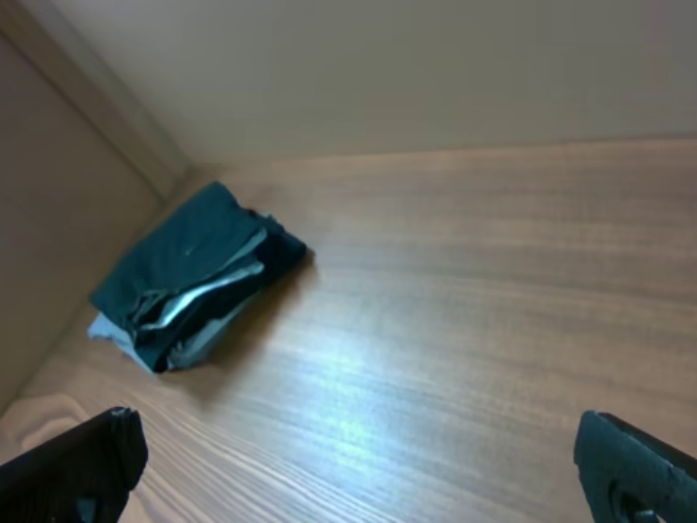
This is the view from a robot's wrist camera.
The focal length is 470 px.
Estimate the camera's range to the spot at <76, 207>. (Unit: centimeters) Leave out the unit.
90.2
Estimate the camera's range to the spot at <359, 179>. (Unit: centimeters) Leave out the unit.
78.3
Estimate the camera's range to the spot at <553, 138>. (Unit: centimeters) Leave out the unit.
62.3
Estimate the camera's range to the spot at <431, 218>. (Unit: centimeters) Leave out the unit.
65.6
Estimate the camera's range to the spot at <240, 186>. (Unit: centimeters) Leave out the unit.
94.6
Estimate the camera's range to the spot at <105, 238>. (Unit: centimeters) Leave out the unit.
95.7
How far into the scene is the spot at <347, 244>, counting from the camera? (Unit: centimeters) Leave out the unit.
70.0
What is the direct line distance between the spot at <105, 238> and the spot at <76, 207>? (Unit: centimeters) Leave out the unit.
8.4
